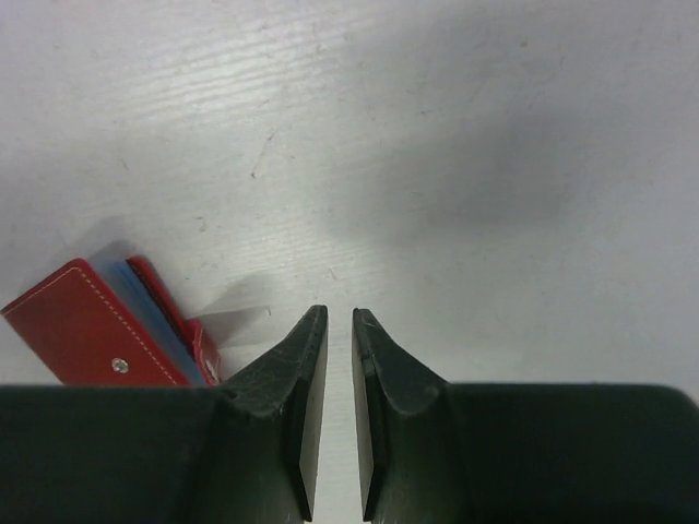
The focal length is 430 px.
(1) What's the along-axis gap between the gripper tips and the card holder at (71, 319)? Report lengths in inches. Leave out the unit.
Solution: 1.0
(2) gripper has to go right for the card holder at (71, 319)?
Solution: nope
